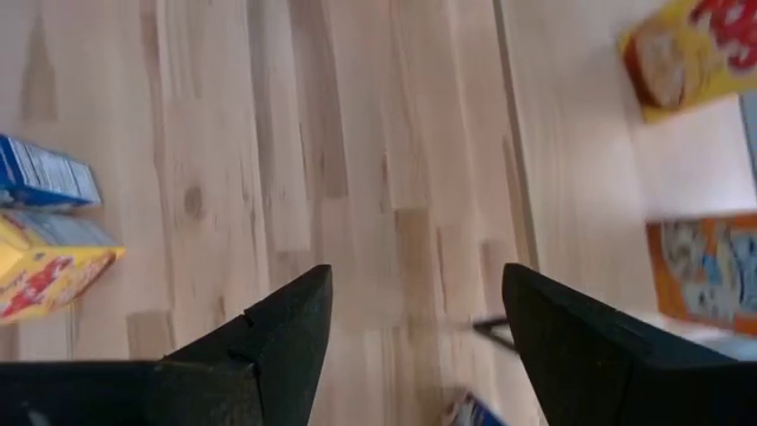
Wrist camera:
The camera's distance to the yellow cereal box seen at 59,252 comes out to 27 cm.
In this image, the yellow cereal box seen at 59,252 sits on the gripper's left.
